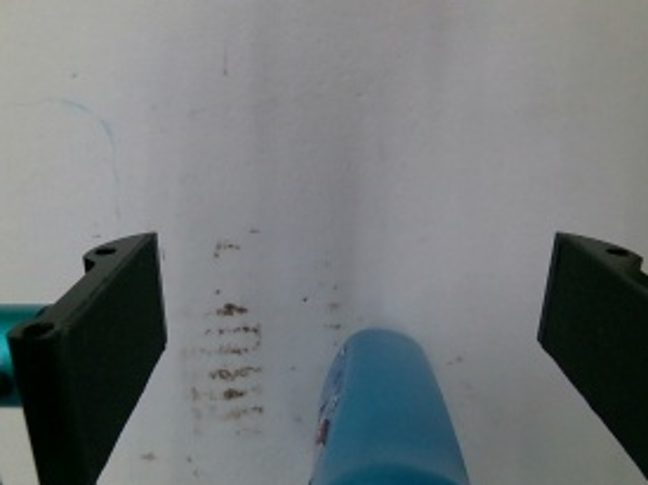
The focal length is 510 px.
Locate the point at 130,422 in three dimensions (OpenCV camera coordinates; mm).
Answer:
(-105, 98, 272)

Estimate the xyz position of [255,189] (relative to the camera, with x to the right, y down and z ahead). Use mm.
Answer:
(-36, -27, 265)

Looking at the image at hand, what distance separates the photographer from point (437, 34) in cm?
25.7

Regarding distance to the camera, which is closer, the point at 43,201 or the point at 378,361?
the point at 378,361

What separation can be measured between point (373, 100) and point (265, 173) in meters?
0.07

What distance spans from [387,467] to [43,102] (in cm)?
26.5

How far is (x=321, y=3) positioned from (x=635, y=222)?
189 mm

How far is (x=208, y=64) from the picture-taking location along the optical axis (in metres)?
0.27

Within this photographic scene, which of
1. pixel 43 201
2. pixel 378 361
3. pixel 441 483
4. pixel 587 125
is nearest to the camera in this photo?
pixel 441 483

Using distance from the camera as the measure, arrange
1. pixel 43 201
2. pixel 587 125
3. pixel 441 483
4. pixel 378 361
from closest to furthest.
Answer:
pixel 441 483 < pixel 378 361 < pixel 587 125 < pixel 43 201

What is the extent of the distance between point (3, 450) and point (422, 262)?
0.836 feet

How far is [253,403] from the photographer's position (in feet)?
0.88

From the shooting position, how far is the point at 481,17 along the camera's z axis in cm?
25.5

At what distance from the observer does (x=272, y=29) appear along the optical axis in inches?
10.37

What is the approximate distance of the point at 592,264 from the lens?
0.310ft

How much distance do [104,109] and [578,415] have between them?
0.954ft

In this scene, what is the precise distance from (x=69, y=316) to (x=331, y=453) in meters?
0.08

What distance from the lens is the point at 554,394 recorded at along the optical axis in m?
0.26

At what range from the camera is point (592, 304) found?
0.310 ft

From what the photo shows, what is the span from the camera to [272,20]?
263 mm

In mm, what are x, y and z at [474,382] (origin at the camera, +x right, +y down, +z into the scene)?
(76, 71, 258)

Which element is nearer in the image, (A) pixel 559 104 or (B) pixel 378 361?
(B) pixel 378 361

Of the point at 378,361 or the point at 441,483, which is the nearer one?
the point at 441,483
